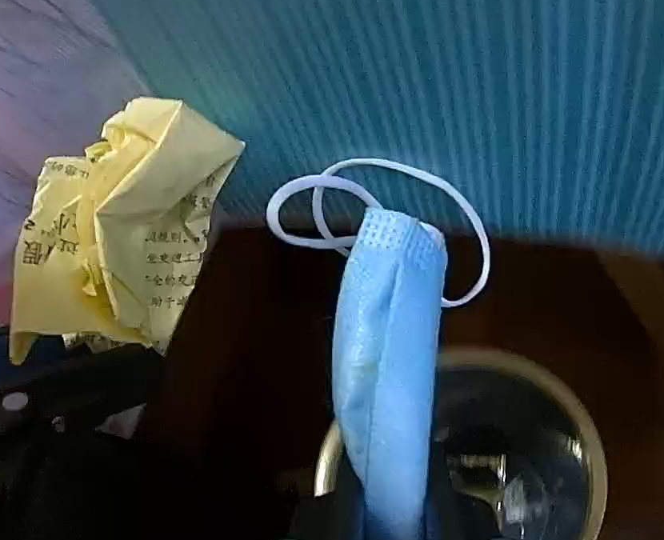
[request] Please report the distance between the lens and the point at (595, 287).
[reply] 65.0cm
[request] I need to know which is nearer the camera, the point at (369, 470) or the point at (238, 239).
[reply] the point at (369, 470)
[request] If you measured from the camera, how much farther would the point at (236, 334) be than the point at (182, 422)?
[reply] 10.6cm
[request] depth from camera for the point at (436, 530)
[reply] 8.7cm
[request] Work out how far the point at (36, 425) is from the camera's viewpoint.
[reply] 11.1cm
[request] What is the true 3D distance from the point at (595, 287) to the point at (369, 470)?
[reply] 66.5cm
